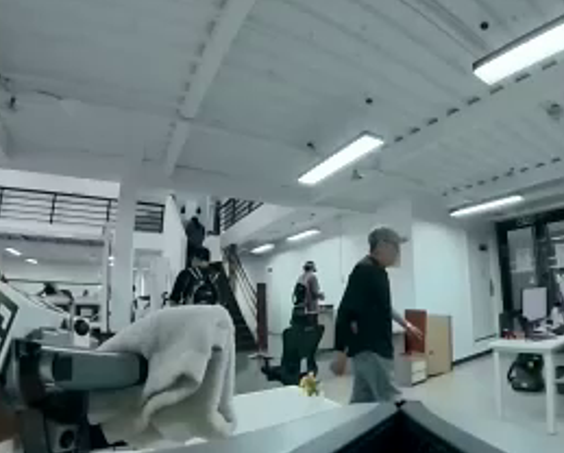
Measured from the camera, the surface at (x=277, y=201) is 4.9 meters away.
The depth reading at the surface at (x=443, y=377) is 3.9 meters.
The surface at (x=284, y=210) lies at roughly 5.7 meters from the camera.
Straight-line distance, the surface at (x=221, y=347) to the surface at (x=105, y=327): 3.6 meters.
